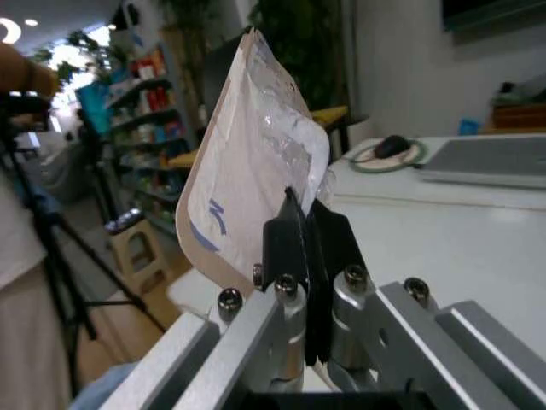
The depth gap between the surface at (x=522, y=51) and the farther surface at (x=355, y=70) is 86 cm.
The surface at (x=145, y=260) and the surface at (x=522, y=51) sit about 310 cm from each other.
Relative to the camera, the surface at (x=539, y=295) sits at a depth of 33 cm.
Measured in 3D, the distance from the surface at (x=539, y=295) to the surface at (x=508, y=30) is 218 cm.
